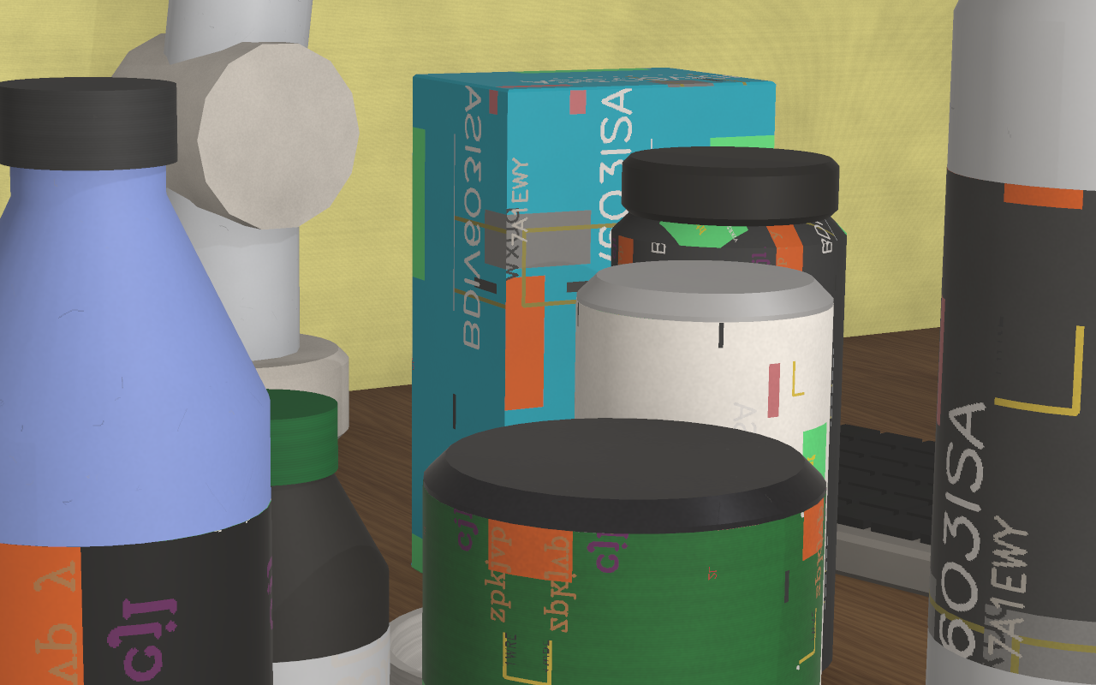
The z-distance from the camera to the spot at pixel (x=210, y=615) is 40.9 cm.
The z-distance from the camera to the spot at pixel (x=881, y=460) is 86.2 cm.
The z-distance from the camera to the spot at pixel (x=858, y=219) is 118.9 cm.
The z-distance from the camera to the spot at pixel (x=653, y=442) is 46.3 cm.
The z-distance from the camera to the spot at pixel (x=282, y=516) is 47.4 cm.
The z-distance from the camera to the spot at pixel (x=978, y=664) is 56.1 cm.
